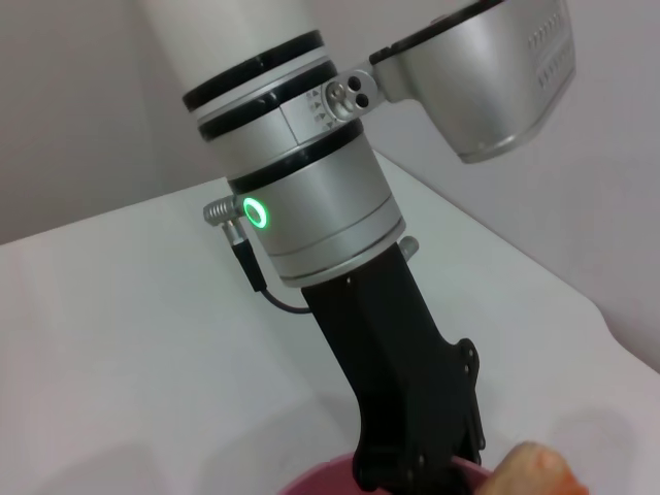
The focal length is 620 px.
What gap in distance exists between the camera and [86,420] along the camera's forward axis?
1.515 ft

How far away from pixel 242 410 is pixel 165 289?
16.2 cm

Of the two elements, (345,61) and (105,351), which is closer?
(105,351)

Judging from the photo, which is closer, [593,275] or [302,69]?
[302,69]

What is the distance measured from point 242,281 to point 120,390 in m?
0.150

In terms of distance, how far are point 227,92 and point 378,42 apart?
1.486 ft

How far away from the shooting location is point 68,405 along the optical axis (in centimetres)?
47.2

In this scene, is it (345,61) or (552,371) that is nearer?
(552,371)

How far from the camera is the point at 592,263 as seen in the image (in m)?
0.560

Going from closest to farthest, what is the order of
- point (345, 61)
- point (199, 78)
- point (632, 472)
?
point (199, 78) → point (632, 472) → point (345, 61)

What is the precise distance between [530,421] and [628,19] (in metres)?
0.301

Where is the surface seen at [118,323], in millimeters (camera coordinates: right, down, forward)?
(-188, 64, 540)

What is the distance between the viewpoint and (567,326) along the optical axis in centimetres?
53.7

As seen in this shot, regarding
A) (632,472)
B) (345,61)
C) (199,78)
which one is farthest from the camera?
(345,61)

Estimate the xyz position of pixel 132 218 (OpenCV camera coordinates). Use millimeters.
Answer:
(-216, -33, 664)

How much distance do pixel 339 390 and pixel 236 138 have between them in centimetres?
28.2

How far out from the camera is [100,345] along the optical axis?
51.9cm

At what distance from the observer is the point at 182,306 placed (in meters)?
0.557

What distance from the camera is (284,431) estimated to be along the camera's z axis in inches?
17.82

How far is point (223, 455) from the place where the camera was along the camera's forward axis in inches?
17.23

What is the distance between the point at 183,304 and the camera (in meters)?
0.559

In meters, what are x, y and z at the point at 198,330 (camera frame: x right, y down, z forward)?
(-0.118, 0.070, 0.533)

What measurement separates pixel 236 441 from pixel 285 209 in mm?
247
